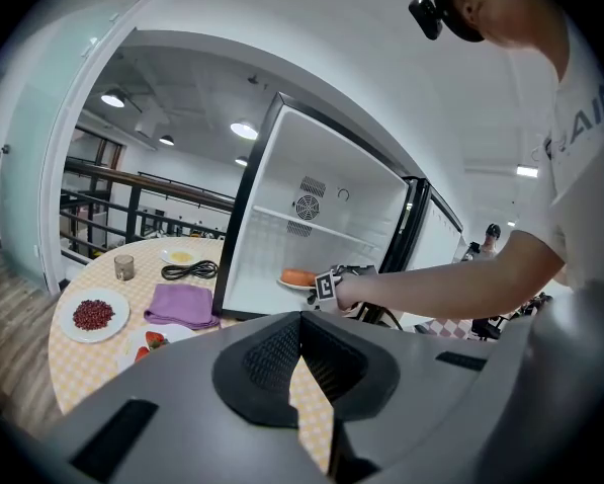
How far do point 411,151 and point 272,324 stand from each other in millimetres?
1945

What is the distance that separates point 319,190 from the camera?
1.561ft

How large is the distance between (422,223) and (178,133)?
4.572 metres

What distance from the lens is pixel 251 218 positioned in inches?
17.09

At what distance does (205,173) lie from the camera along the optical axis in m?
3.439

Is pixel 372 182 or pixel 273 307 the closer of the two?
pixel 273 307

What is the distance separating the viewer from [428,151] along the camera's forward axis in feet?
4.482

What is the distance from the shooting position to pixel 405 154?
4.231 ft

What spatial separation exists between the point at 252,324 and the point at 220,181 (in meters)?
4.472

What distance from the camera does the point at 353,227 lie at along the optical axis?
503mm

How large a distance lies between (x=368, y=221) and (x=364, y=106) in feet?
3.931

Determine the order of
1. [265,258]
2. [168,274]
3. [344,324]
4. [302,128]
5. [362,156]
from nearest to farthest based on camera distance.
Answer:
[344,324]
[302,128]
[362,156]
[168,274]
[265,258]

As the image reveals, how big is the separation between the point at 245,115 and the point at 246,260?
3010 millimetres

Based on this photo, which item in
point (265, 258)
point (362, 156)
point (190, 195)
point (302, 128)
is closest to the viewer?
point (302, 128)

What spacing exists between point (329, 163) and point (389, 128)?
132.9 centimetres

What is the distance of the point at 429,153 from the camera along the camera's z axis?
1.383 meters

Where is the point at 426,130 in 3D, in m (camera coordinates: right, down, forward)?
(1.481, -1.317, 1.251)

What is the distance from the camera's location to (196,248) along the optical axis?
567mm

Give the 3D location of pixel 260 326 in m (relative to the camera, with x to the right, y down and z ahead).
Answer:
(-0.024, 0.050, 0.082)

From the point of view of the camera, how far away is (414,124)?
46.10 inches

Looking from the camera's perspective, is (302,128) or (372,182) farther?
(372,182)

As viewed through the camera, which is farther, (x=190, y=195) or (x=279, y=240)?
(x=190, y=195)

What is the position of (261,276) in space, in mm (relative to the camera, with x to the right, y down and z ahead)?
(-123, 107, 453)
